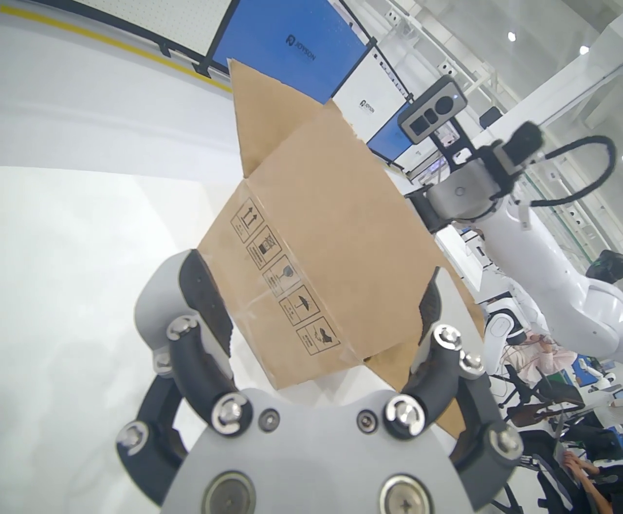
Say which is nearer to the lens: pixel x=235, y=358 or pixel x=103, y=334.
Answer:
Between pixel x=235, y=358 and pixel x=103, y=334, the one closer to the camera is pixel x=103, y=334.
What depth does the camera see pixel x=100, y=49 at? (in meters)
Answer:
Seen from the camera, pixel x=100, y=49 lies at a depth of 1.283 metres.
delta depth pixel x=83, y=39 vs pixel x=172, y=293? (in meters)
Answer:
How much farther pixel x=83, y=39 is than pixel x=172, y=293 from the camera: 1.141 metres.
